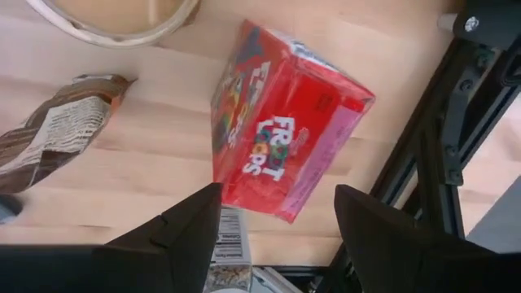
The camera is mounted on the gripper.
Operator: I need the offset from my fingertips to the brown taco packet at 56,133 along my own left/right, up/down and forward/back axes. Roughly is fine.
Robot: 12 cm to the left, 2 cm up, 3 cm forward
Operator: Would the tool's pointing direction hit within 1 cm of the red cereal box at 280,133? Answer yes or no.
Robot: no
Operator: how far away is the red cereal box at 280,133 from the camera in this shot
Roughly is fine.
Robot: roughly 10 cm
